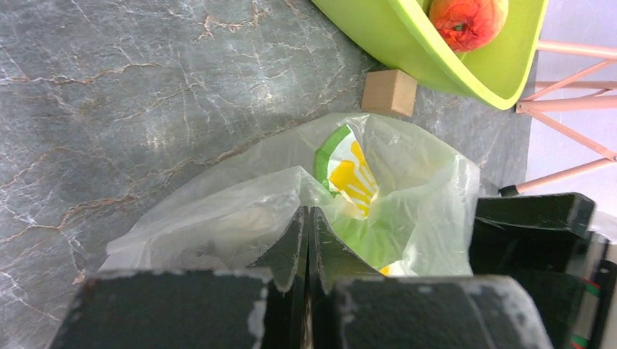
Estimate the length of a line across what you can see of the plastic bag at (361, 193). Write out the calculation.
Real size ≈ 16.8 cm
Edges: (176, 190), (476, 196)
Apparent size = √((476 − 176)² + (196 − 190)²) = 300 px
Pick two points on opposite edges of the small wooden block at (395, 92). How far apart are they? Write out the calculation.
Real size ≈ 4.0 cm
Edges: (364, 88), (415, 96)
Apparent size = √((415 − 364)² + (96 − 88)²) = 52 px
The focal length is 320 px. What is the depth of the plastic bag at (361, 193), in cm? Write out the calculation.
Depth = focal length × real size ÷ apparent size = 320 × 16.8 ÷ 300 = 17.9 cm
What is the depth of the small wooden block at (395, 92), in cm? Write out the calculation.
Depth = focal length × real size ÷ apparent size = 320 × 4.0 ÷ 52 = 24.6 cm
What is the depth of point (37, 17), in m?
0.119
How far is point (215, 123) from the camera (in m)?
0.173
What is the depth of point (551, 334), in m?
0.140
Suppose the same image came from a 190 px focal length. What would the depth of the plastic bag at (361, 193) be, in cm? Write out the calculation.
Depth = focal length × real size ÷ apparent size = 190 × 16.8 ÷ 300 = 10.6 cm
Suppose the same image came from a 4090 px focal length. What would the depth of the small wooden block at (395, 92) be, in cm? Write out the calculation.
Depth = focal length × real size ÷ apparent size = 4090 × 4.0 ÷ 52 = 314.6 cm
